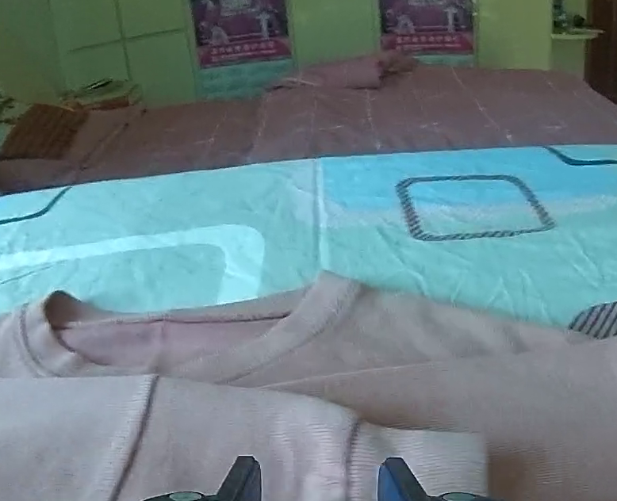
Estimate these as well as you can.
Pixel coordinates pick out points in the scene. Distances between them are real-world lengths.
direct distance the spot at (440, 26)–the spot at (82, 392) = 2.349 metres.
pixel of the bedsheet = (560, 226)
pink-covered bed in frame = True.
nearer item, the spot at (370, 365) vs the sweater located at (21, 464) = The sweater located at (21, 464).
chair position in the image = Chair not visible.
